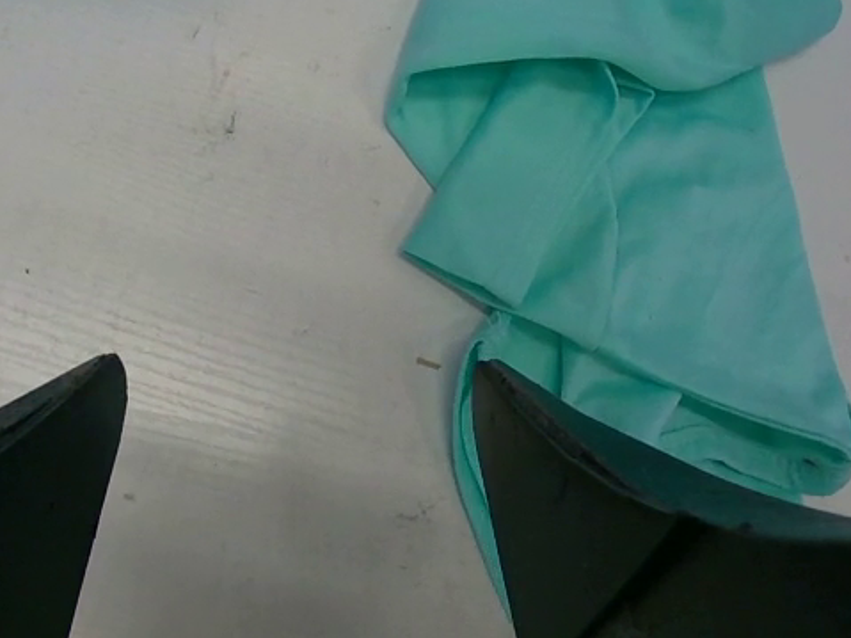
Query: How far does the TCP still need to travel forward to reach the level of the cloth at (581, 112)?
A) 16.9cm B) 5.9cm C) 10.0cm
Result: A
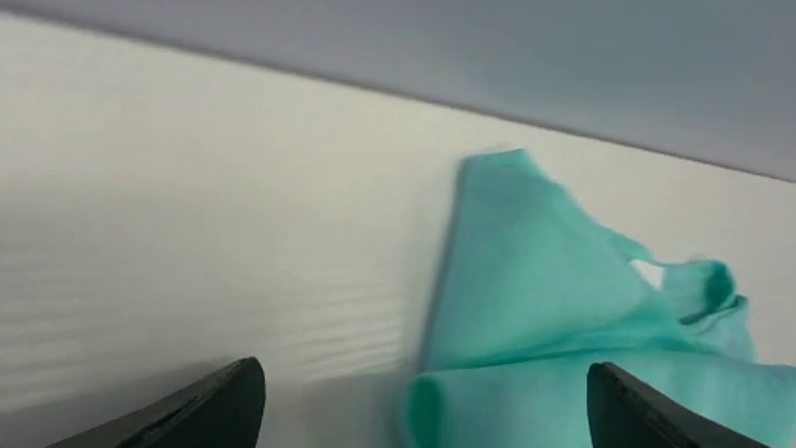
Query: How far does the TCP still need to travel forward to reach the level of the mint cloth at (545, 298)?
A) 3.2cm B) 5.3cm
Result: B
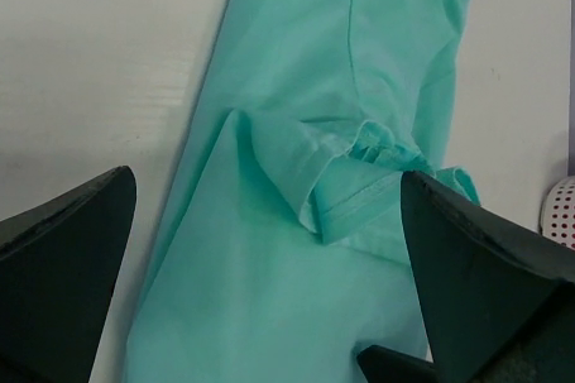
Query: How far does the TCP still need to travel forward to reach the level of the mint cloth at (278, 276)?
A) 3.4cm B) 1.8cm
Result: B
